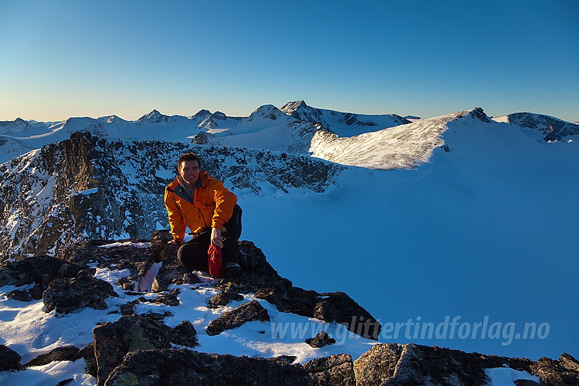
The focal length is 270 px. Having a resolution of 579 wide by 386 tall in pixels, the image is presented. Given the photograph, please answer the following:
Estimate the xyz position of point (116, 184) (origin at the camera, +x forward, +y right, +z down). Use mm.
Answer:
(12500, -7884, -403)

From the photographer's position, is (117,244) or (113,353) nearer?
(113,353)

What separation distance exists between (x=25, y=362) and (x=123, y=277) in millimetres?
2610

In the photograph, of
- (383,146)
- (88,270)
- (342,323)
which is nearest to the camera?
(342,323)

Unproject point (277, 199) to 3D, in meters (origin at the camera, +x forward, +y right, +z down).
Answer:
(16.25, -0.70, 0.40)

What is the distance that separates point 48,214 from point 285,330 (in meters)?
12.5

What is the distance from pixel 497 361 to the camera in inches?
91.7

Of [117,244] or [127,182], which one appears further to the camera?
[127,182]

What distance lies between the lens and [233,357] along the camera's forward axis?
195 centimetres

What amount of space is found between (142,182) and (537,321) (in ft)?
55.7

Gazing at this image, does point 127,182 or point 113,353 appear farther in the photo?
point 127,182

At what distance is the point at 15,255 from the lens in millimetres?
10438

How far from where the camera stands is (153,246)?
18.4ft

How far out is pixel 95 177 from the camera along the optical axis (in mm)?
11875

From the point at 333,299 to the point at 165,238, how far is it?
13.1ft

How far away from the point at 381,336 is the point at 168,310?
3463mm

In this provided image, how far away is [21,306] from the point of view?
2.94 metres

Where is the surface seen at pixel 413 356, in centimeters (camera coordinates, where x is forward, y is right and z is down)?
(204, 92, 121)

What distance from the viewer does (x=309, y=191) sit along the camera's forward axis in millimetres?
17625

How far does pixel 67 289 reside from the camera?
283 centimetres

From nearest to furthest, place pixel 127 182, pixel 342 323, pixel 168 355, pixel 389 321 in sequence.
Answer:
pixel 168 355 → pixel 342 323 → pixel 389 321 → pixel 127 182

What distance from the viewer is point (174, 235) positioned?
536cm

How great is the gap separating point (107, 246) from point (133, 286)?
2.43 meters
